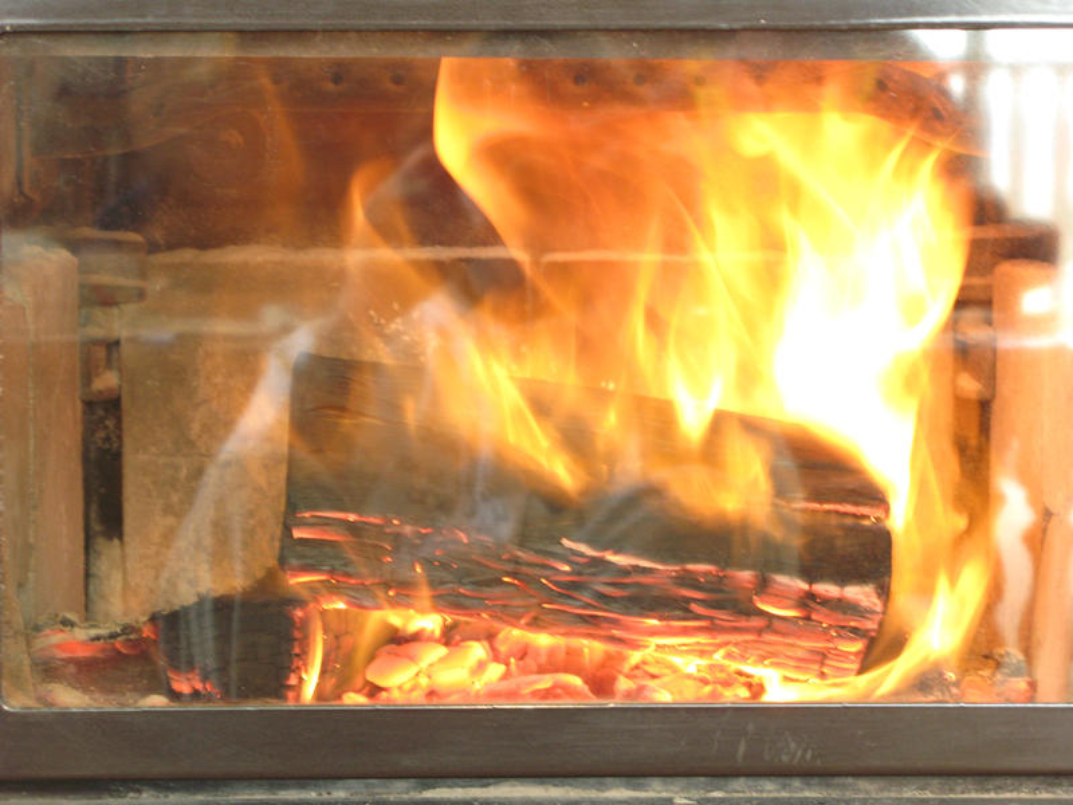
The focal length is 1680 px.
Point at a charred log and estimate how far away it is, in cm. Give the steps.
Pixel: (518, 506)
Opposite edges: (293, 436), (888, 533)
Apparent size = √((888 − 293)² + (533 − 436)²) = 603 px
Physical size ≈ 25.0 cm
Distance from the camera = focal length × physical size ÷ apparent size = 1680 × 25.0 ÷ 603 = 69.7 cm
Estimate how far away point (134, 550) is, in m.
0.704
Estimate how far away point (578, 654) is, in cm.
70.6
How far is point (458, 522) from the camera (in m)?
0.694
